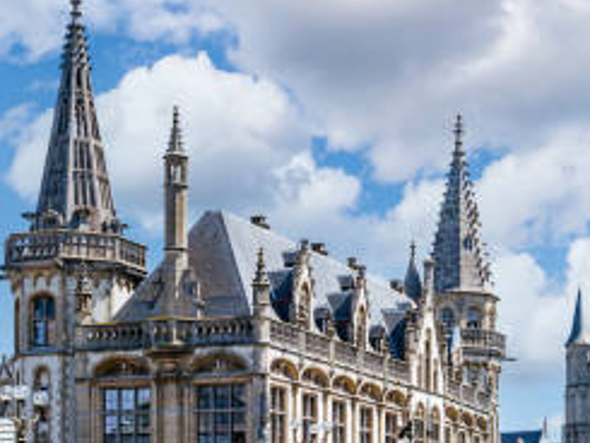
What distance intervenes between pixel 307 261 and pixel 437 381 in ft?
52.6

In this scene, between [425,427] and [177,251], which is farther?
[425,427]

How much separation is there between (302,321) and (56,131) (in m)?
15.7

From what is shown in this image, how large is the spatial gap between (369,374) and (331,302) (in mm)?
3711

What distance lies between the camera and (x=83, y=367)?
5391 centimetres

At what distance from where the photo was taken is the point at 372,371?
6059 centimetres

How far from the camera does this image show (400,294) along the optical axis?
7441 cm

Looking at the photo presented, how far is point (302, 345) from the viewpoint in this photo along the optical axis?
54.1 metres

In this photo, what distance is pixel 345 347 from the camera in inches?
2280

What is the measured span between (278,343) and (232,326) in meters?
1.82

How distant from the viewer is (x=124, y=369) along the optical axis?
5363cm

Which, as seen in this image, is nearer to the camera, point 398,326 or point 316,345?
point 316,345

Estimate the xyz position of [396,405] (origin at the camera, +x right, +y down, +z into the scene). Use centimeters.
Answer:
(446, 816, 6354)

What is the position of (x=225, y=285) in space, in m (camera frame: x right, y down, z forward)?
(-2.61, 2.41, 54.71)

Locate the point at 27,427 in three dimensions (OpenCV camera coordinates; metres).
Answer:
(-10.97, 8.50, 60.30)

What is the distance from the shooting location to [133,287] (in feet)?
203

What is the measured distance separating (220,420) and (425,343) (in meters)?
19.1

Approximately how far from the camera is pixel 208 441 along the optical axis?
5156cm

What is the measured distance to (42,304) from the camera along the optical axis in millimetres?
59407

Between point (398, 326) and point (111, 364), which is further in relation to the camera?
point (398, 326)

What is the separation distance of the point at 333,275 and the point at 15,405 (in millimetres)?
34795
